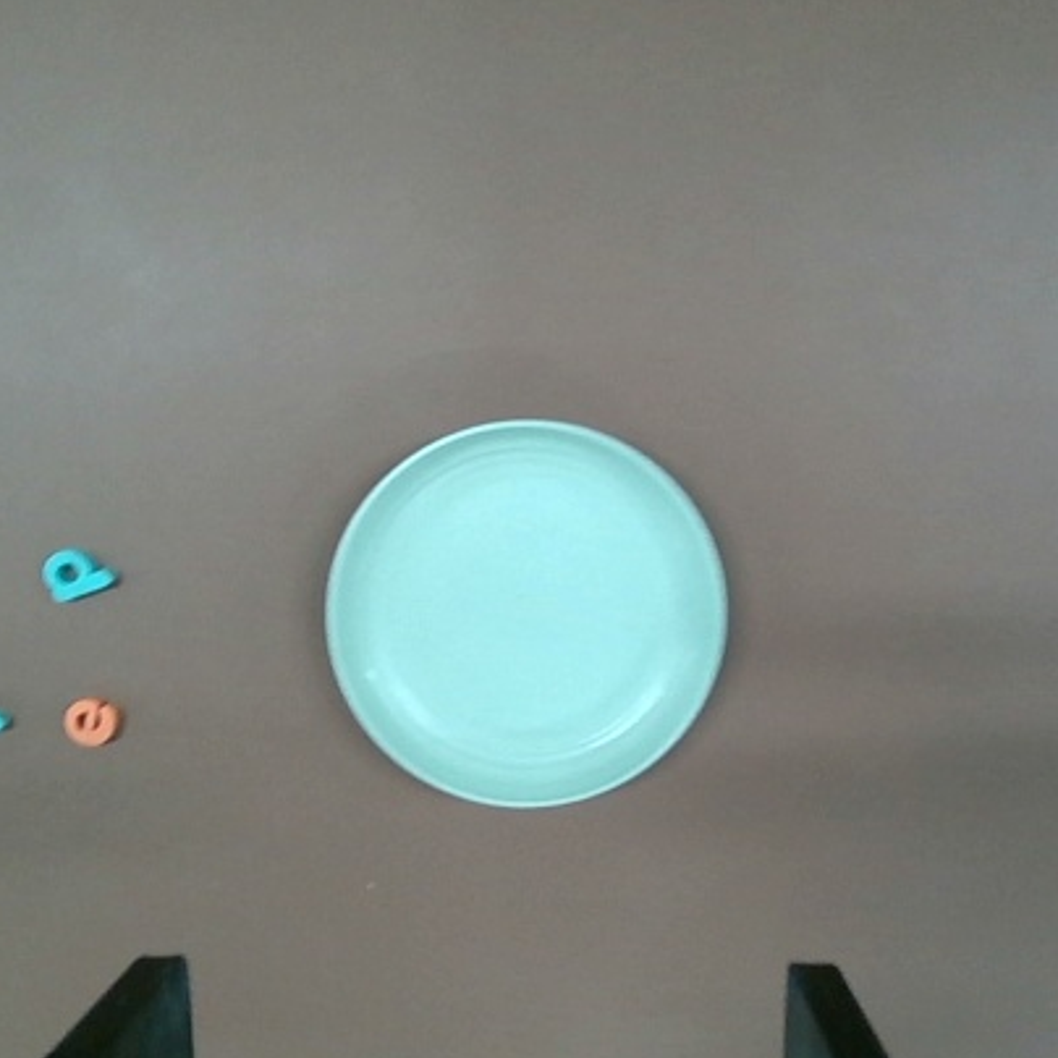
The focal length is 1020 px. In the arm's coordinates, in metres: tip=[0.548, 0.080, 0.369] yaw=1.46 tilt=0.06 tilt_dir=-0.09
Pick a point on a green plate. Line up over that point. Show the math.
Green plate: at (527, 614)
Spot straight below the gripper: (535, 605)
Offset right in the picture ≈ -0.004 m
Offset up in the picture ≈ -0.004 m
Picture right, in the arm's axes = (cos(yaw), sin(yaw)) = (cos(1.46), sin(1.46)) = (0.111, 0.994)
Picture up, in the arm's axes = (-sin(yaw), cos(yaw)) = (-0.994, 0.111)
Move = offset right × picture right + offset up × picture up = -0.004 × (0.111, 0.994) + (-0.004) × (-0.994, 0.111) = (0.004, -0.004) m
Goal = tip + move = (0.548, 0.080) + (0.004, -0.004) = (0.552, 0.076) m
Distance to move = √(0.004² + (-0.004)²) = 0.006 m
Lined up to begin with (within 0.02 m)? 0.006 < 0.02, so yes
